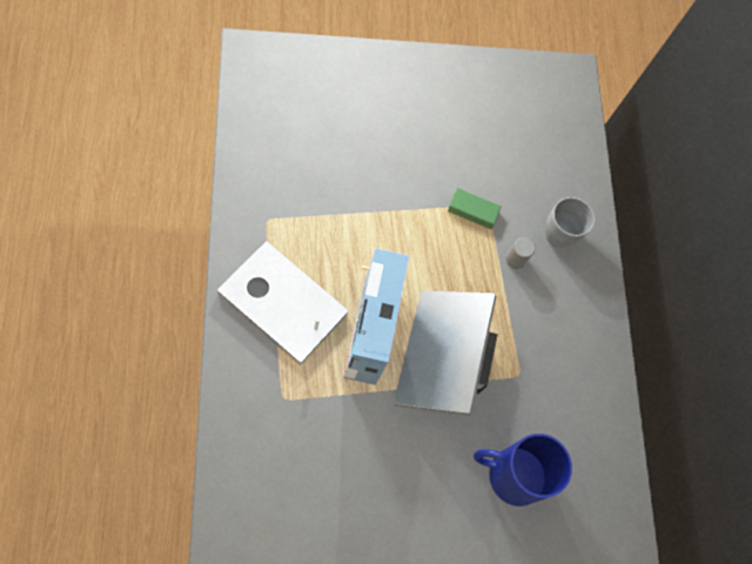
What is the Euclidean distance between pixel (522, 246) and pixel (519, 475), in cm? 33 cm.
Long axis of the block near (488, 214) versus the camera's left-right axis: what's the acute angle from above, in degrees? 22°.
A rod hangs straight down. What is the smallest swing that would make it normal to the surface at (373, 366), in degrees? 90°.
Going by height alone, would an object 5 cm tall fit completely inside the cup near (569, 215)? Yes.
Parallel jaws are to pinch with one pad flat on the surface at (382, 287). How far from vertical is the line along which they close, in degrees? 0°.
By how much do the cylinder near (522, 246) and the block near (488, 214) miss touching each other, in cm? 4 cm.
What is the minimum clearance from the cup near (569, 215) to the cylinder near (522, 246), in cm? 4 cm.
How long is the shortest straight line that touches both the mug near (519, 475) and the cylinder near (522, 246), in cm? 27 cm.
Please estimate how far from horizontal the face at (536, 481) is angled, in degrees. 0°.
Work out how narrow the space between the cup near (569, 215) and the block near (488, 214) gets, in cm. 7 cm.
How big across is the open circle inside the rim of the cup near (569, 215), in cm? 6 cm.
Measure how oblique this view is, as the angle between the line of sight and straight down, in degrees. 22°.
